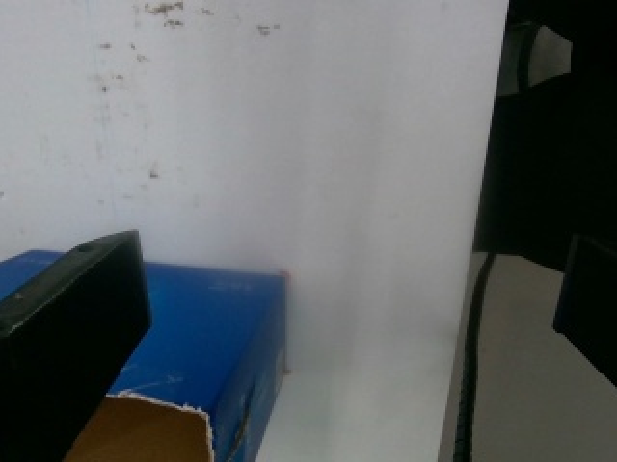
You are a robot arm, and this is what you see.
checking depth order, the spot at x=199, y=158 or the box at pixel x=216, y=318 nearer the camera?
Closer: the box at pixel x=216, y=318

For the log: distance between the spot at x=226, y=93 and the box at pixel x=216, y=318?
Straight line: 16.7 centimetres.

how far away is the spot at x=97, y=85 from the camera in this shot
Close to 33.1 centimetres.

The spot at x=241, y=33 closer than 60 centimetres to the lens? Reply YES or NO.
YES

